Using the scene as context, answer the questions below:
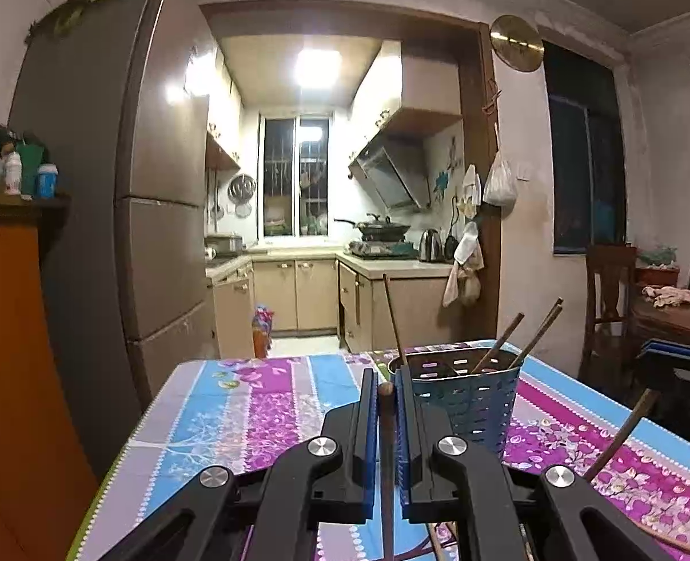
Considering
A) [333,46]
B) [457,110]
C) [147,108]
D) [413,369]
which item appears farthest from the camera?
[333,46]

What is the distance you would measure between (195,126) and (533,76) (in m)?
1.683

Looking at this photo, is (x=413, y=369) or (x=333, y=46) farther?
(x=333, y=46)

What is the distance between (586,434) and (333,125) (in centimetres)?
372.7

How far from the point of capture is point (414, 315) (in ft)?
6.068

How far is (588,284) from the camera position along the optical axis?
168.2cm

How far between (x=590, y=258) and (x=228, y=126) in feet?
9.173

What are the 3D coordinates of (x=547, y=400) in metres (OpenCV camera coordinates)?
(0.339, 0.205, 0.501)

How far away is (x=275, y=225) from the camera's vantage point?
367.1cm

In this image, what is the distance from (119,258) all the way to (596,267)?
2.203 m

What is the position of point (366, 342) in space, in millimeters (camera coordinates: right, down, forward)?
(123, 360, 2014)

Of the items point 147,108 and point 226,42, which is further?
point 226,42

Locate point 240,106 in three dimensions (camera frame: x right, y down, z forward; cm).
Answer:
(-104.5, -167.5, 301.8)

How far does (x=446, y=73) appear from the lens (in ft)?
5.543

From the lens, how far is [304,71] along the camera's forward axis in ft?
8.390

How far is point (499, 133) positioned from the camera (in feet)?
4.865

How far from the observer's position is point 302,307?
3250mm

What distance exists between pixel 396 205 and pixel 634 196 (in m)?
1.884

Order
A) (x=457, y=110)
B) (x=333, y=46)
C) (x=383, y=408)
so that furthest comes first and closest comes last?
(x=333, y=46), (x=457, y=110), (x=383, y=408)

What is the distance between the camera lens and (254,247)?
3.492 metres

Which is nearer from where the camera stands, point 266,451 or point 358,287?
point 266,451

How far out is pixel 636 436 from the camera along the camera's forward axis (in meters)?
0.340

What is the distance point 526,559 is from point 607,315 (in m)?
2.218
